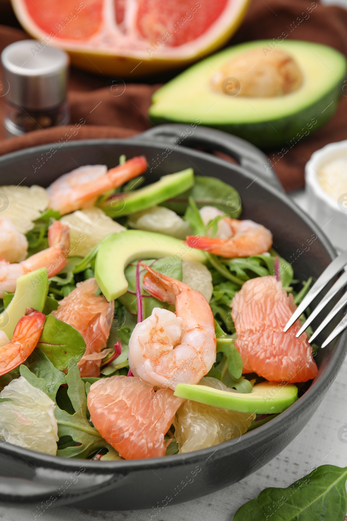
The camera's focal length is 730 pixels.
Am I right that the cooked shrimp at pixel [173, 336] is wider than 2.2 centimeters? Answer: Yes
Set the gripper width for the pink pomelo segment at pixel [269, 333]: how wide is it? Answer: That'd be about 3.1 centimeters.
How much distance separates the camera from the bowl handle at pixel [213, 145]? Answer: Depth: 42.8 centimeters.
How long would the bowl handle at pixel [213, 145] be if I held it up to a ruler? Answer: Roughly 8.7 centimeters.
